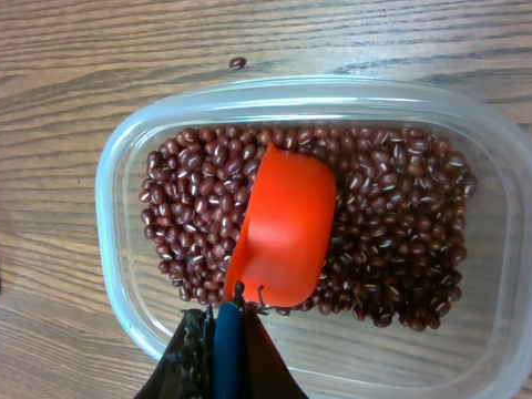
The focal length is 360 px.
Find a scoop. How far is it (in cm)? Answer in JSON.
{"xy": [278, 255], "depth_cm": 12.1}
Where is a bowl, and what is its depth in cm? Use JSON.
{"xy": [350, 359], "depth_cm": 20.3}
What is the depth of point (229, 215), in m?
0.151
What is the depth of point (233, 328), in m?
0.079
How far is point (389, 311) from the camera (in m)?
0.158
